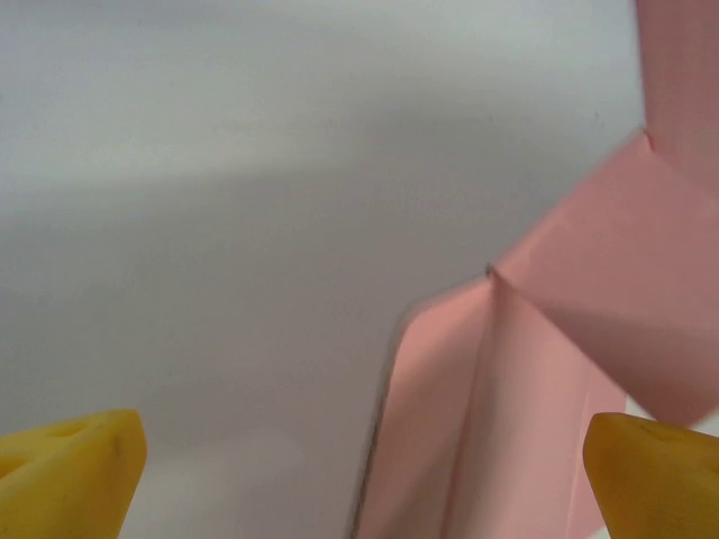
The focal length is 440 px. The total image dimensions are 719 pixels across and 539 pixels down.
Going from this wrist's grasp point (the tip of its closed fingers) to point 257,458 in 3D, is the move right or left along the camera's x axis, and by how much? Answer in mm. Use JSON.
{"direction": "left", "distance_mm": 36}

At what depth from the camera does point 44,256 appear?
14.4 centimetres

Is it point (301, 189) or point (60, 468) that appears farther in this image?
point (301, 189)

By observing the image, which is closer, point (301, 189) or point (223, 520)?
point (223, 520)

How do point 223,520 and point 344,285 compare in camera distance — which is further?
point 344,285

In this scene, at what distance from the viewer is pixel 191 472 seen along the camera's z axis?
14.3 cm

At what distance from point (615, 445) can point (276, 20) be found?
8.77 inches

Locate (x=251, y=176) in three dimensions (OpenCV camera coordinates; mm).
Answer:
(-44, -39, 184)

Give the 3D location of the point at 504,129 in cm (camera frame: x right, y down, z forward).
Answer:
(9.0, -8.5, 26.6)

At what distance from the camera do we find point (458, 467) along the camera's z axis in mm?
176

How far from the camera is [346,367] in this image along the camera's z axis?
0.177 m

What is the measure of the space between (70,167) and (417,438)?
0.540 ft

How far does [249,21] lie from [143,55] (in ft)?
0.182

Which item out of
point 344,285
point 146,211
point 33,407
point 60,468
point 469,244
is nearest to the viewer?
point 60,468

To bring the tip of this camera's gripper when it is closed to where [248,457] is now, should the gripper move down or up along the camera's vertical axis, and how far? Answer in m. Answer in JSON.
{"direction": "down", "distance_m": 0.031}

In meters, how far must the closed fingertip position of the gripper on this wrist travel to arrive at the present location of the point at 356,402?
0.083

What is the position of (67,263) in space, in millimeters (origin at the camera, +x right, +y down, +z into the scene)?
(-96, -2, 146)

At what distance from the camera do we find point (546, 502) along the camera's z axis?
0.606 feet

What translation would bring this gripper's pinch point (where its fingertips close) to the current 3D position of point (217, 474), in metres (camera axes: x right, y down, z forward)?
(-0.048, 0.034, 0.053)

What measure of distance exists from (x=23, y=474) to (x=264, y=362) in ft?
0.328

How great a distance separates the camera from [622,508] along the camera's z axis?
0.080m

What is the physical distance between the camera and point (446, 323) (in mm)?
200

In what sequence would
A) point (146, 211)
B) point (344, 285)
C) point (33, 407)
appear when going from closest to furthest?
point (33, 407) < point (146, 211) < point (344, 285)

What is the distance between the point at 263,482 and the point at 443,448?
7.1 cm

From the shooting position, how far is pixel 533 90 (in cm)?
29.0

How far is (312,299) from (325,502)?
0.248ft

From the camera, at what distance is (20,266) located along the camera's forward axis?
0.460ft
